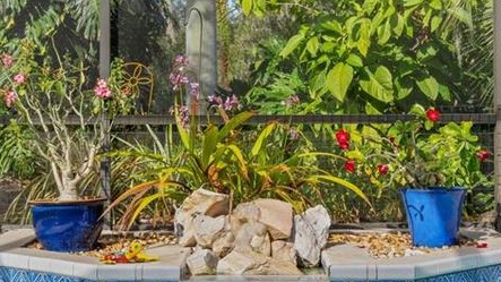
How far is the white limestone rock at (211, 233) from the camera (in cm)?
466.4
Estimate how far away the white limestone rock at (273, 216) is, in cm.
469.9
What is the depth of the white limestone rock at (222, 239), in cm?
461.7
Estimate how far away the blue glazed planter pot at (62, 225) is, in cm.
470.3
